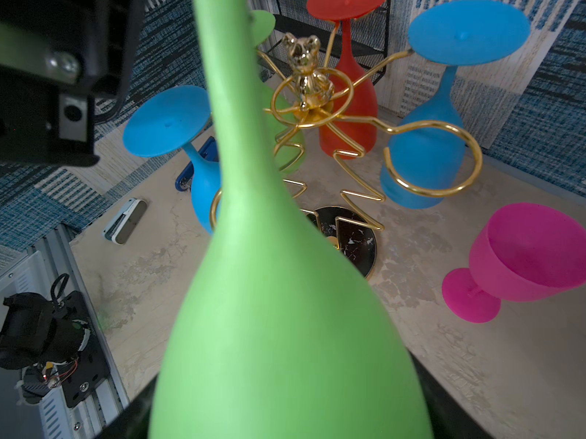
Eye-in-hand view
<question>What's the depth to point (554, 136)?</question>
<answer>The depth is 401mm.</answer>
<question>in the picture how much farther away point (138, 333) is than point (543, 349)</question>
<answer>Around 126mm, I think.</answer>
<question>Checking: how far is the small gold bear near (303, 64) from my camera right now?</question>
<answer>The small gold bear near (303, 64) sits about 170mm away.</answer>
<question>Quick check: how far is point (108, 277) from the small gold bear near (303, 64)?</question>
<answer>About 567mm, straight-line.</answer>
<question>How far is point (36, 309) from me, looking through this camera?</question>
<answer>Close to 371mm.</answer>
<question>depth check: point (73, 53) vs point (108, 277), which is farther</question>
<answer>Point (108, 277) is farther.</answer>
